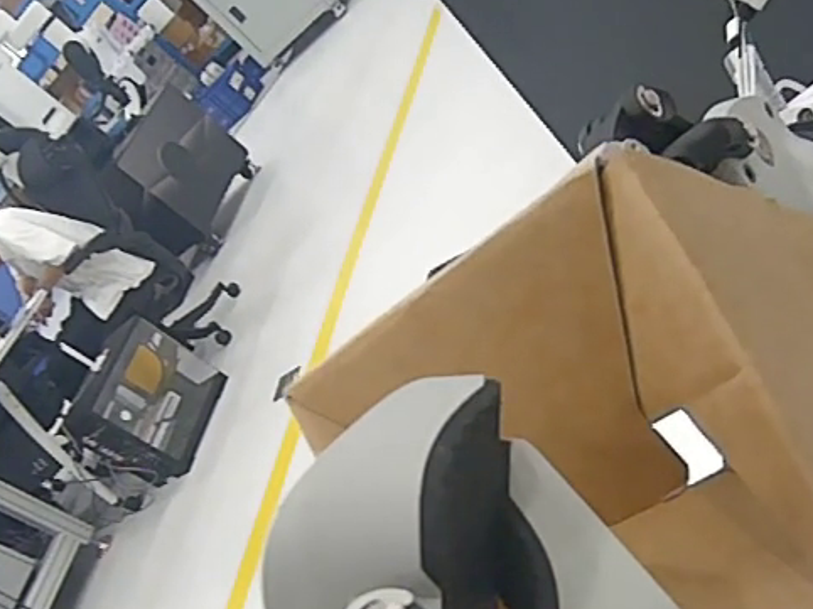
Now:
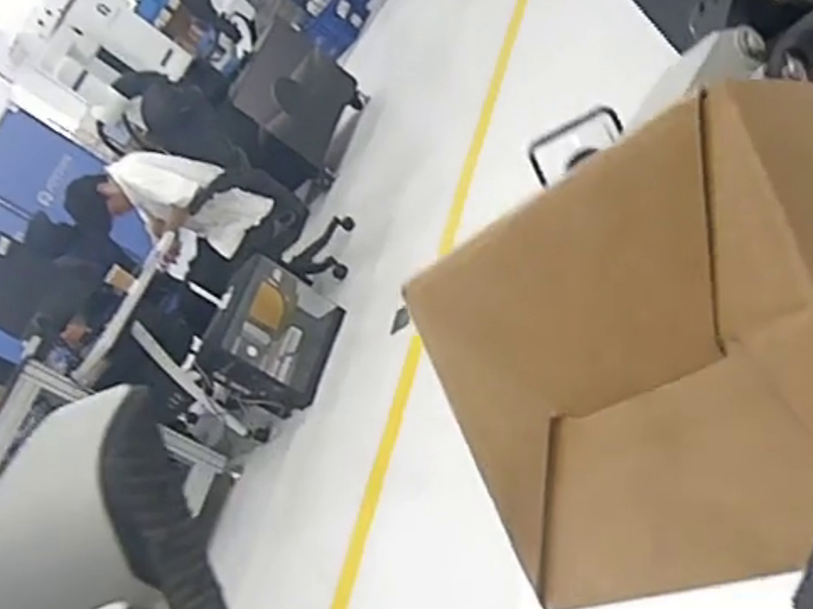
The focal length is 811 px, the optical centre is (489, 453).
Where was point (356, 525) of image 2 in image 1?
[233, 598]
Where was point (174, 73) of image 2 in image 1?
[55, 131]
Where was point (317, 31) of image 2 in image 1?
[209, 100]
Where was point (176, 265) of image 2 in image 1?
[47, 325]
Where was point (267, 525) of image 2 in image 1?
[134, 599]
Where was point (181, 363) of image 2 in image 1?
[47, 427]
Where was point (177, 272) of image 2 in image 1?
[48, 332]
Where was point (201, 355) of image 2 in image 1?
[70, 418]
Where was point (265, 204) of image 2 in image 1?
[146, 267]
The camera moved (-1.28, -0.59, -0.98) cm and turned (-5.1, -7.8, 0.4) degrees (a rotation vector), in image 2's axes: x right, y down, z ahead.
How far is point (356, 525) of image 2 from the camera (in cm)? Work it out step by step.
In image 1: (233, 598)
Lens distortion: small
Corrected for the turn = (233, 598) rotated by (5.1, 7.8, -0.4) degrees = (353, 522)
Shift in x = 353 - 356 = -3 px, too small to triangulate
Estimated depth ≈ 236.6 cm
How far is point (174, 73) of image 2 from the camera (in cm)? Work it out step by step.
In image 1: (55, 131)
Lens distortion: too large to triangulate
Estimated depth ≈ 410.1 cm
